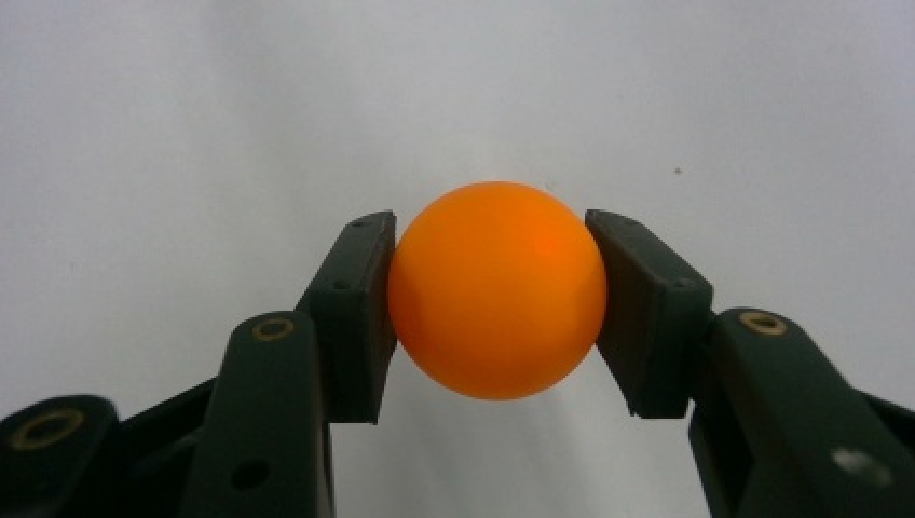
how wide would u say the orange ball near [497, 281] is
4.2 centimetres
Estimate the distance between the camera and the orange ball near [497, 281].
8.4 centimetres
